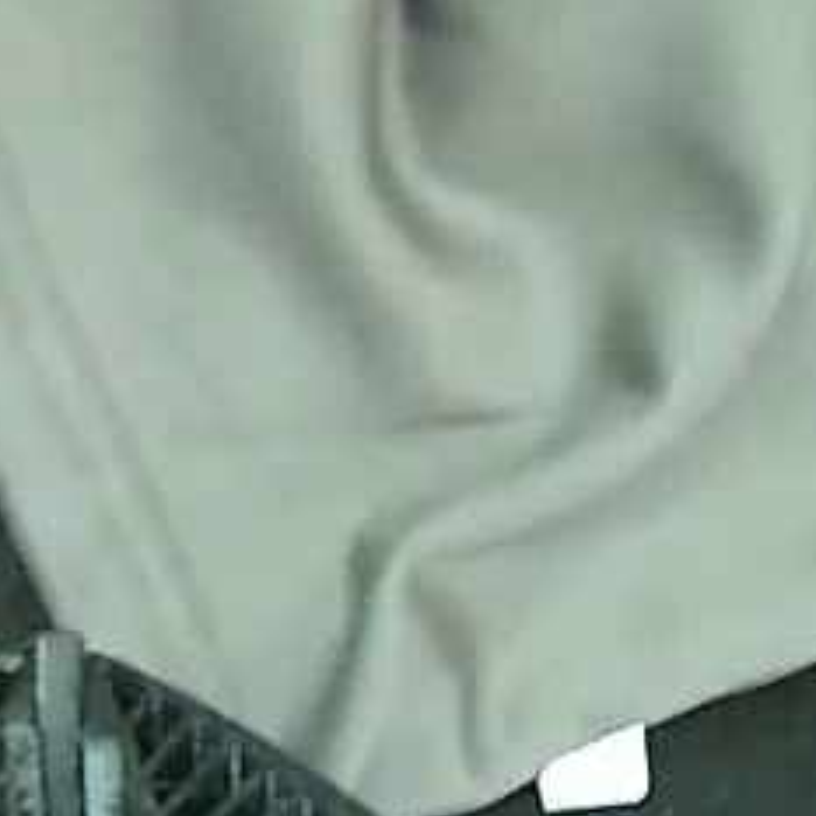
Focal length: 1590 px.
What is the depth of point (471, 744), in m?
0.234
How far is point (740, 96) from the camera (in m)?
0.207
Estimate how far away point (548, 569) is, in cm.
22.7
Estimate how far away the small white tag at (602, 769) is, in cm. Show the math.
True span ≈ 1.7 cm
Opposite edges: (536, 777), (651, 764)
Span in pixels = √((651 - 536)² + (777 - 764)²) = 116 px
Depth = focal length × true span / span in pixels = 1590 × 1.7 / 116 = 23.3 cm
